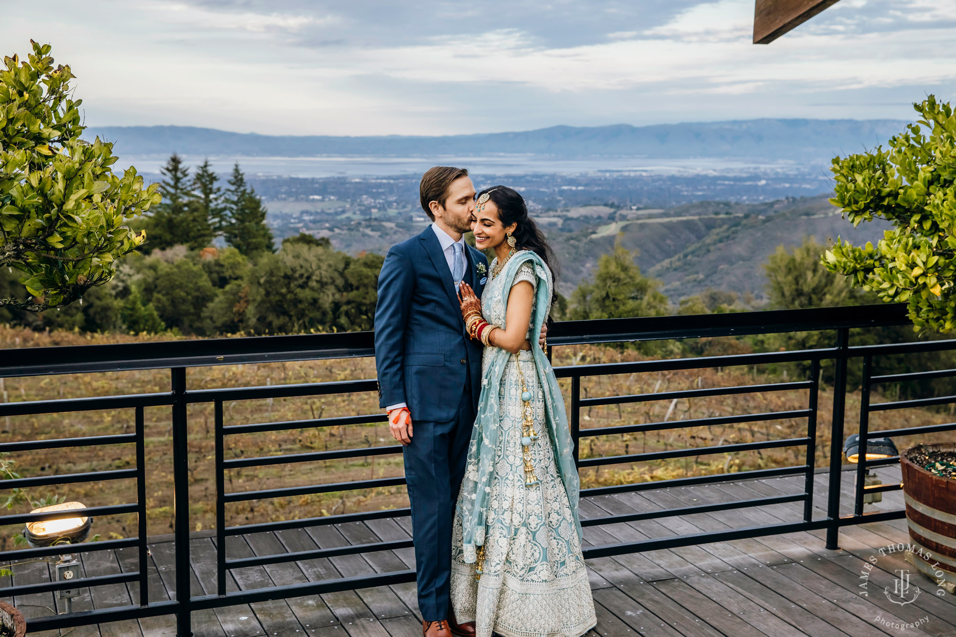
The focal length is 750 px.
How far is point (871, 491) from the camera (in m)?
3.32
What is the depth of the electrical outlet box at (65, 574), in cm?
243.1
